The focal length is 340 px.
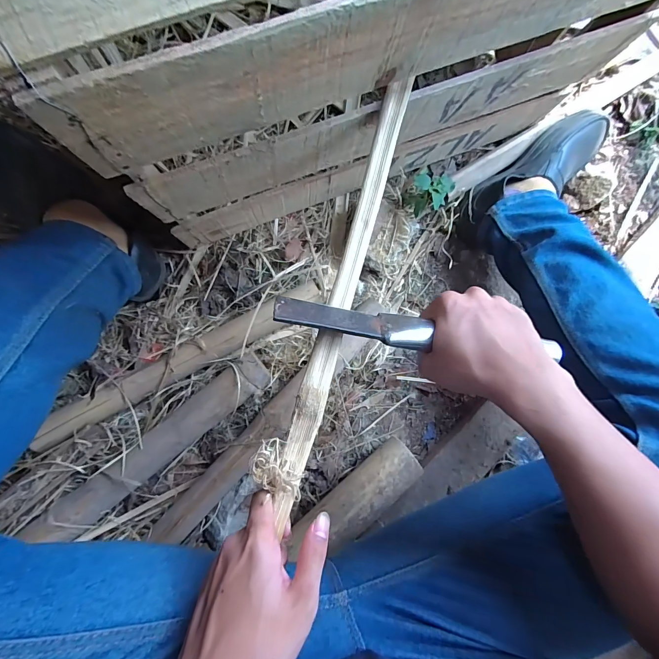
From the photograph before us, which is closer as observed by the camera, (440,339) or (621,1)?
(440,339)

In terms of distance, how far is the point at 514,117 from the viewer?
503mm

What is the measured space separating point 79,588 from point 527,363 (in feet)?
1.164

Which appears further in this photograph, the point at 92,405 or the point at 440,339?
the point at 92,405

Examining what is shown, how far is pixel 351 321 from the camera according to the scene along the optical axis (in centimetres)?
28.7

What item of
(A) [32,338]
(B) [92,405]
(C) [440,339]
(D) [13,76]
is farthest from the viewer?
(B) [92,405]

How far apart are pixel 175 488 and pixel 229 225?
39.8 centimetres

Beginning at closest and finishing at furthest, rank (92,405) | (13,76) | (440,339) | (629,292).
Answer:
(13,76) → (440,339) → (629,292) → (92,405)

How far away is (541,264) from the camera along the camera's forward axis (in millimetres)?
446

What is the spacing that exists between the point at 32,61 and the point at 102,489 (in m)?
0.474

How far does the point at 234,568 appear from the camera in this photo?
0.236 meters

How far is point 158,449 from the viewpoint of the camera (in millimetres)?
476

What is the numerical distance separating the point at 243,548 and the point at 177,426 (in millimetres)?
278

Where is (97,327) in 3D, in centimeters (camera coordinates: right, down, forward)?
(-26.1, -0.1, 38.8)

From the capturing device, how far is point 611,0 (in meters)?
0.306

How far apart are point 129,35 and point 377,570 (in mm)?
461

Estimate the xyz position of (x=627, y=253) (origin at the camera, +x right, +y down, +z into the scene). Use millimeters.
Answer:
(522, -131, 582)

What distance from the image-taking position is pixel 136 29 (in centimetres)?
18.9

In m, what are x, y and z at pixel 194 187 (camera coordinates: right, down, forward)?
(-0.134, -0.141, 0.347)

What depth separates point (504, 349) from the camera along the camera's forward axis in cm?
25.5

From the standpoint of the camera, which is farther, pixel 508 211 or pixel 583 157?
pixel 583 157

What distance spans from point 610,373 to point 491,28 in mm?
347

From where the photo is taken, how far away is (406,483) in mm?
478
